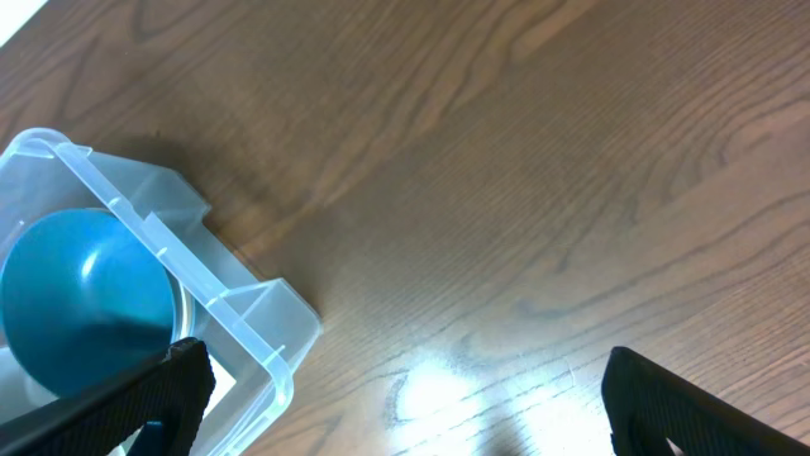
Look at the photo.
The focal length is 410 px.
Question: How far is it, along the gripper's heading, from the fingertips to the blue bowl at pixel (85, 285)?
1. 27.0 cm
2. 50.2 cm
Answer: 1.

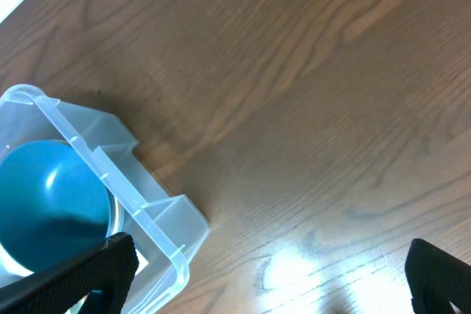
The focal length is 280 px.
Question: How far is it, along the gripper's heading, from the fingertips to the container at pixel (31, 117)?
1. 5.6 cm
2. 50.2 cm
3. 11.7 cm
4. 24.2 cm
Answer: 4.

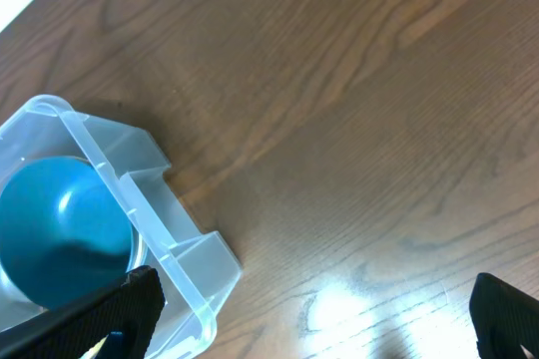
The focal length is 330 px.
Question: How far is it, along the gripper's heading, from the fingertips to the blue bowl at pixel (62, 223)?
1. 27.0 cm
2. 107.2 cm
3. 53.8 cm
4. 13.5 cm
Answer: 1.

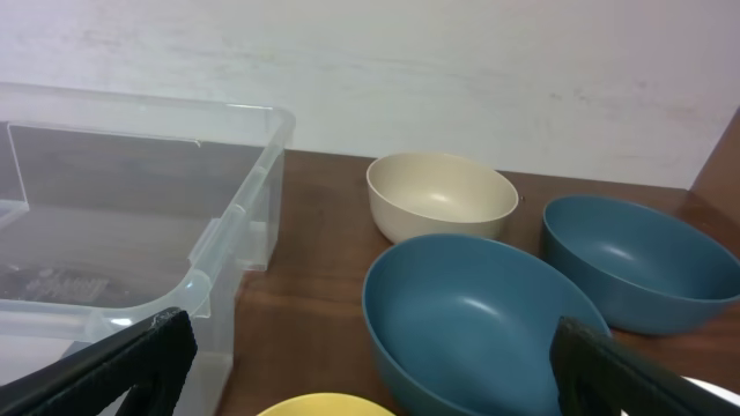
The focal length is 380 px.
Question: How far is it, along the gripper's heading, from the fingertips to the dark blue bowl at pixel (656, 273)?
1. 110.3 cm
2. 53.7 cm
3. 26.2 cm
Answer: 3.

